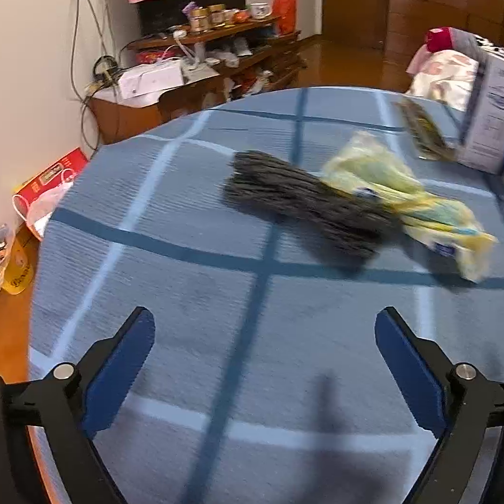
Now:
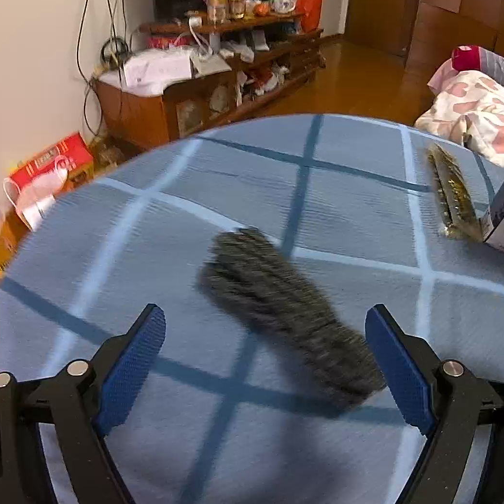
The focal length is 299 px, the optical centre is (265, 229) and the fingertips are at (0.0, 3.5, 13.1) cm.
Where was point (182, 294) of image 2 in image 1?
[213, 204]
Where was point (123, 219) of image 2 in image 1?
[162, 155]
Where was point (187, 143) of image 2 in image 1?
[201, 113]
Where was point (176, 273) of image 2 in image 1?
[207, 191]
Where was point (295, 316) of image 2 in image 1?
[310, 198]
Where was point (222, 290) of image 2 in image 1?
[247, 193]
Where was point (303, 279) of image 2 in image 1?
[312, 177]
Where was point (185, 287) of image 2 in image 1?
[214, 199]
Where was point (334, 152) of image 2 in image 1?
[320, 110]
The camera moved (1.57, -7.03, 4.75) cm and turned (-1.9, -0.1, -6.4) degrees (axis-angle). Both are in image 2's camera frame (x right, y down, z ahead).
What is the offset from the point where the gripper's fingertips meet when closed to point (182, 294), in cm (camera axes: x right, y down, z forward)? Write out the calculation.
Match in image 1: (213, 204)
Lens distortion: small
Corrected for the turn = (213, 204) rotated by (1.9, 0.1, 6.4) degrees = (217, 188)
Disparity in y = 188 - 294 = -106 px
Pixels from centre = 188 - 229 = -41 px
Depth = (focal length * move down - pixels from centre * move ahead) / disparity = (299 * (-7.03) - (-41) * 4.75) / (-106) = (-2101.97 - (-194.75)) / (-106) = -1907.22 / (-106) = 18.0 cm
Right of the camera ≈ -5.2 cm
Down from the camera ≈ 4.0 cm
From the fingertips = (right, down, depth) - fingertips = (-5.2, 4.0, 18.0) - (0.0, 3.5, 13.1) = (-5.2, 0.5, 4.9) cm
Between the fingers? no
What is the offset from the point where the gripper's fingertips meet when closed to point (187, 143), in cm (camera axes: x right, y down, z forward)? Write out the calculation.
Match in image 1: (201, 113)
Lens distortion: too large to triangulate
Depth ≈ 27.0 cm
Right of the camera ≈ -7.4 cm
Down from the camera ≈ -8.3 cm
From the fingertips = (right, down, depth) - fingertips = (-7.4, -8.3, 27.0) - (0.0, 3.5, 13.1) = (-7.4, -11.8, 13.9) cm
Between the fingers? no
